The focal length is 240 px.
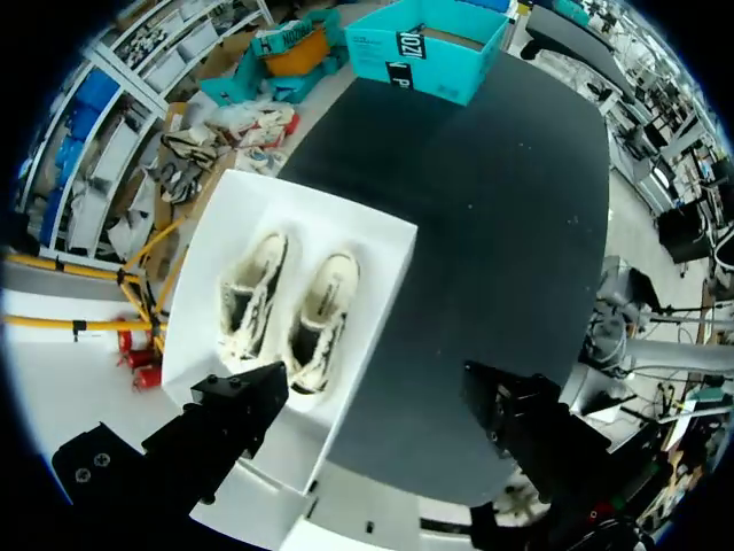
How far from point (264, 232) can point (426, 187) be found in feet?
0.981

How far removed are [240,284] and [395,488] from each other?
0.466 meters

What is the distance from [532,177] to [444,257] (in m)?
0.264

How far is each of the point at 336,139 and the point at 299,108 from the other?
1.253 metres

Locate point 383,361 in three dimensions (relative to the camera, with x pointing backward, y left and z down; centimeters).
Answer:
(-37.0, -1.6, 12.5)

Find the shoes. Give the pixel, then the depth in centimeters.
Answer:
(326,300), 36.3 centimeters

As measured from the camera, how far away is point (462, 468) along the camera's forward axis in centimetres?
33.1

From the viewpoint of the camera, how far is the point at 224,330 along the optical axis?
317 millimetres

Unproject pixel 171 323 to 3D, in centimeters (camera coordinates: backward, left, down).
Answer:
(-27.2, 30.9, 6.3)

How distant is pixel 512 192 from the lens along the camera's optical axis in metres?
0.376

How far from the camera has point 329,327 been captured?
0.294 meters

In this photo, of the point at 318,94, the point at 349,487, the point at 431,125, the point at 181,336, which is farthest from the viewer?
the point at 318,94

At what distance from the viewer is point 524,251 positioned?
0.363 m

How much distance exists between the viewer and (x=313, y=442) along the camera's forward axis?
1.128ft

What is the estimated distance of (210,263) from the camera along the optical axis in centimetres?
32.4

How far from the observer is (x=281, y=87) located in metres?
1.140

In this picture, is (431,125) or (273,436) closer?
(273,436)

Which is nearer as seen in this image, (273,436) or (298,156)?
(273,436)
